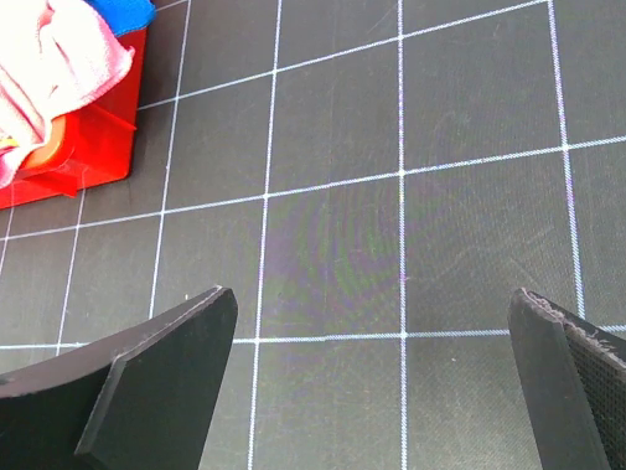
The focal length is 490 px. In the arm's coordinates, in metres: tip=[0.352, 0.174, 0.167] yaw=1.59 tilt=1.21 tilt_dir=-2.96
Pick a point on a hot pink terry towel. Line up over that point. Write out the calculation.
Hot pink terry towel: pixel (52, 56)
Spot straight below the gripper: (479, 350)
Error right in the picture ≈ -0.284 m
Error up in the picture ≈ 0.216 m
Picture right, in the arm's axes = (cos(yaw), sin(yaw)) = (cos(1.59), sin(1.59)) = (-0.019, 1.000)
Picture up, in the arm's axes = (-sin(yaw), cos(yaw)) = (-1.000, -0.019)
Move = error right × picture right + error up × picture up = -0.284 × (-0.019, 1.000) + 0.216 × (-1.000, -0.019) = (-0.211, -0.288) m
New position = tip + move = (0.352, 0.174) + (-0.211, -0.288) = (0.141, -0.114) m
Distance to move = √((-0.211)² + (-0.288)²) = 0.357 m
Already lined up (within 0.02 m)? 0.357 ≥ 0.02, so no
